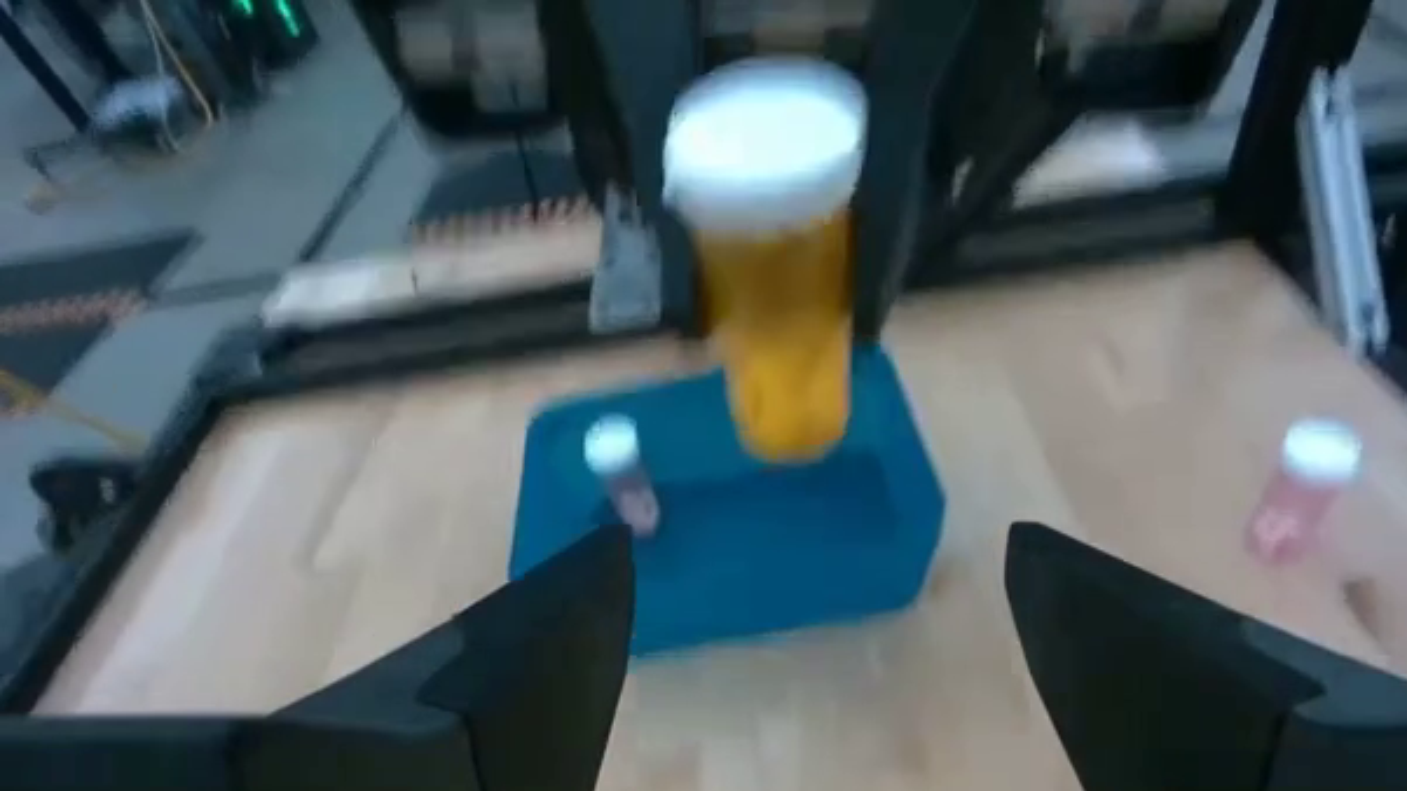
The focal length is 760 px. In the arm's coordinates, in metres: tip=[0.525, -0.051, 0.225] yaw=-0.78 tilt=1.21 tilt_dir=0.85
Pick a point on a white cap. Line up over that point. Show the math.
White cap: pixel (762, 160)
Where the gripper would land: below the image
Gap right in the image: about -0.001 m
Gap up in the image: about 0.027 m
Image right, in the arm's axes = (cos(yaw), sin(yaw)) = (cos(-0.78), sin(-0.78)) = (0.711, -0.703)
Image up, in the arm's axes = (-sin(yaw), cos(yaw)) = (0.703, 0.711)
Move = gap right * image right + gap up * image up = -0.001 * (0.711, -0.703) + 0.027 * (0.703, 0.711) = (0.018, 0.020) m
Target = tip + move = (0.525, -0.051) + (0.018, 0.020) = (0.543, -0.031) m
Length of the move = sqrt(0.018^2 + 0.020^2) = 0.027 m
Lined up already (within 0.02 m)? 0.027 >= 0.02, so no
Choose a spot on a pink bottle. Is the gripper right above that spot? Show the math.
Pink bottle: pixel (1319, 452)
Where the gripper would land: below the image
Gap right in the image: about 0.196 m
Gap up in the image: about 0.153 m
Image right, in the arm's axes = (cos(yaw), sin(yaw)) = (cos(-0.78), sin(-0.78)) = (0.711, -0.703)
Image up, in the arm's axes = (-sin(yaw), cos(yaw)) = (0.703, 0.711)
Move = gap right * image right + gap up * image up = 0.196 * (0.711, -0.703) + 0.153 * (0.703, 0.711) = (0.247, -0.029) m
Target = tip + move = (0.525, -0.051) + (0.247, -0.029) = (0.772, -0.080) m
Length of the move = sqrt(0.247^2 + (-0.029)^2) = 0.249 m
Lined up (within 0.02 m)? 0.249 >= 0.02, so no
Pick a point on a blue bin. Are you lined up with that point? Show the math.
Blue bin: pixel (752, 516)
Where the gripper would land: below the image
Gap right in the image: about -0.045 m
Gap up in the image: about 0.205 m
Image right, in the arm's axes = (cos(yaw), sin(yaw)) = (cos(-0.78), sin(-0.78)) = (0.711, -0.703)
Image up, in the arm's axes = (-sin(yaw), cos(yaw)) = (0.703, 0.711)
Move = gap right * image right + gap up * image up = -0.045 * (0.711, -0.703) + 0.205 * (0.703, 0.711) = (0.112, 0.177) m
Target = tip + move = (0.525, -0.051) + (0.112, 0.177) = (0.637, 0.126) m
Length of the move = sqrt(0.112^2 + 0.177^2) = 0.209 m
Lined up (within 0.02 m)? 0.209 >= 0.02, so no
